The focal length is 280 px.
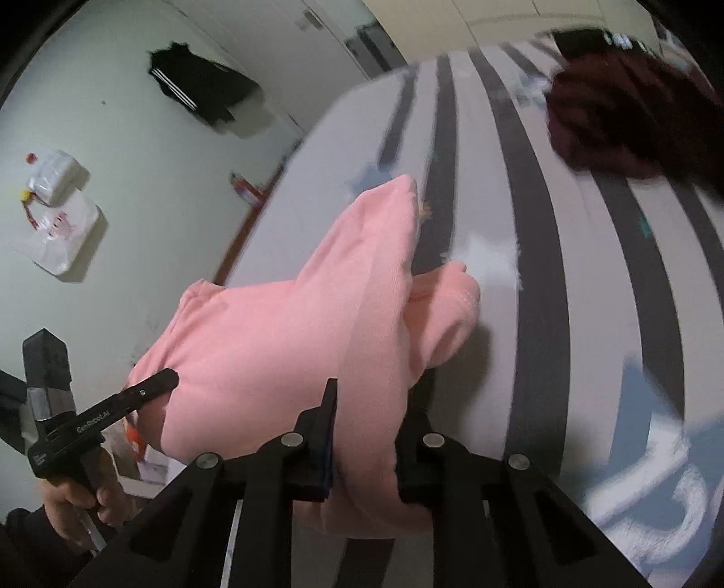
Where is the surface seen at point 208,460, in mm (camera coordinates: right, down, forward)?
(-43, 41, 62)

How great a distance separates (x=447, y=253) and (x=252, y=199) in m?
1.896

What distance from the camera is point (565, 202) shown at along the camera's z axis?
0.175 metres

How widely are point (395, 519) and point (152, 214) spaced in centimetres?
180.2

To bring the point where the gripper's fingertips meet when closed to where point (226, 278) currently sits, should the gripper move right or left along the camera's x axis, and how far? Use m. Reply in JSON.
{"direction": "left", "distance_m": 0.864}

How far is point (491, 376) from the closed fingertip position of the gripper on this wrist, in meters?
0.083

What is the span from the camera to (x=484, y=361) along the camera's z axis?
0.165 metres

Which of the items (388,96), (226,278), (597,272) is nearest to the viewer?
(597,272)

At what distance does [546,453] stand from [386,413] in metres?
0.112

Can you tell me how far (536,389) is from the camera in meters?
0.138

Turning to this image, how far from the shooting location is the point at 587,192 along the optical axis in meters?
0.166

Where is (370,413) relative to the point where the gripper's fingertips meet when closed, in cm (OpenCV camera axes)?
(0.1, -0.6, -4.7)

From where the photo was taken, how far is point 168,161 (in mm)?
1234

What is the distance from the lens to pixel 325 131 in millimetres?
604

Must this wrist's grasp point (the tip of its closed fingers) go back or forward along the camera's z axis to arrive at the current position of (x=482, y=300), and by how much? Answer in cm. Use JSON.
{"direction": "forward", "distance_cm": 5.5}

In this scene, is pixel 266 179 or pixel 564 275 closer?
pixel 564 275

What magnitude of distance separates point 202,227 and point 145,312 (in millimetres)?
640

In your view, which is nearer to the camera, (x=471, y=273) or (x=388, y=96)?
(x=471, y=273)

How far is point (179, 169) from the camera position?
1310 mm

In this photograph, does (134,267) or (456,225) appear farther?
(134,267)

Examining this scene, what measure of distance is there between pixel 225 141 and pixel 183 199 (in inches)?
22.44

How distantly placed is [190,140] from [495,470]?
211.4 centimetres

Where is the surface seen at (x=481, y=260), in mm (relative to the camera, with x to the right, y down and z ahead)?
(91, -42, 198)

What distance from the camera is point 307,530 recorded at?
168mm

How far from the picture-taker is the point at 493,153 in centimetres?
24.4

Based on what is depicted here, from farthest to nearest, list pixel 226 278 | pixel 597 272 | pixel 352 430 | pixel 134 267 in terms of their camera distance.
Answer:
pixel 226 278 > pixel 134 267 > pixel 597 272 > pixel 352 430

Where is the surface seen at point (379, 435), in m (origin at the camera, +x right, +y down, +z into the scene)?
(0.005, 0.036, 0.079)
